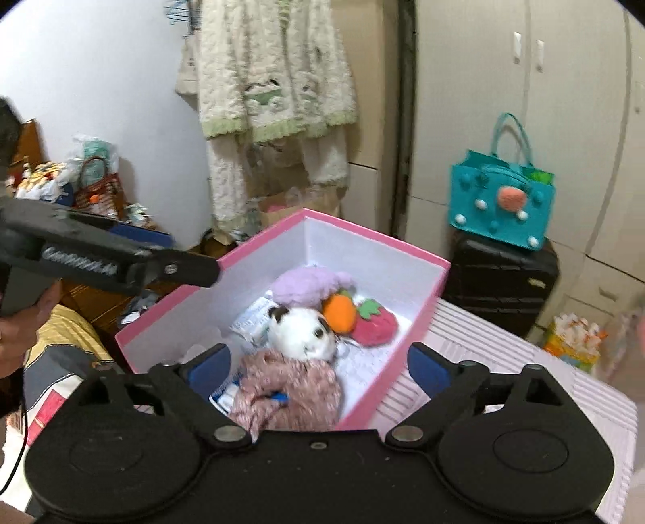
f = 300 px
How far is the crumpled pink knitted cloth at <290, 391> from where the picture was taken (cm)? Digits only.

24.7

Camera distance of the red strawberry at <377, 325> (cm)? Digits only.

32.8

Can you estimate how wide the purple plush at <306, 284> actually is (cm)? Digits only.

8.1

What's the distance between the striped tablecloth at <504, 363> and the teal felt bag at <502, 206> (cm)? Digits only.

50.9

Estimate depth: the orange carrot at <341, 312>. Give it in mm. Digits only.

320

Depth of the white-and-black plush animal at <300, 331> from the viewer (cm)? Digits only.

28.7

